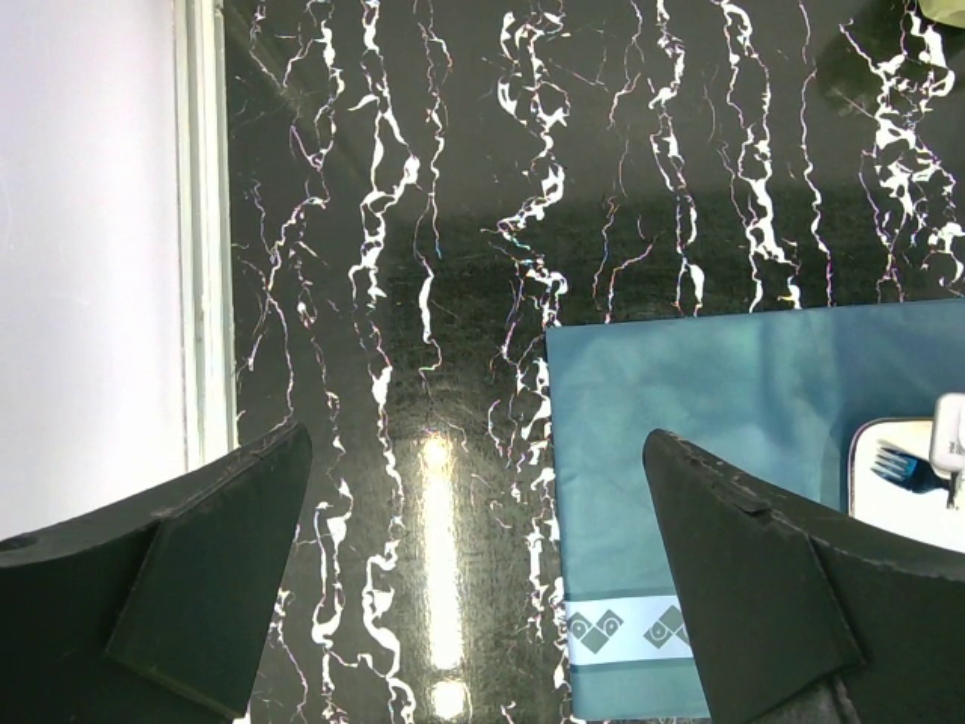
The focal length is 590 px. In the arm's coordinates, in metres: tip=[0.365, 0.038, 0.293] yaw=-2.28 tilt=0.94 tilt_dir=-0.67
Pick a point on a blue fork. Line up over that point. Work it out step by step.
Blue fork: at (893, 463)
Going straight down, the gripper lands at: (498, 422)
Offset right in the image ~ 0.266 m
Offset up in the image ~ -0.023 m
Image right, in the arm's axes = (cos(yaw), sin(yaw)) = (cos(-2.28), sin(-2.28)) = (-0.651, -0.759)
Image up, in the arm's axes = (-sin(yaw), cos(yaw)) = (0.759, -0.651)
Move = offset right * image right + offset up * image up = 0.266 * (-0.651, -0.759) + (-0.023) * (0.759, -0.651) = (-0.191, -0.187) m
New position = tip + move = (0.365, 0.038) + (-0.191, -0.187) = (0.174, -0.149) m
Length of the move = sqrt((-0.191)**2 + (-0.187)**2) = 0.267 m
Already lined up (within 0.02 m)? 0.267 >= 0.02, so no
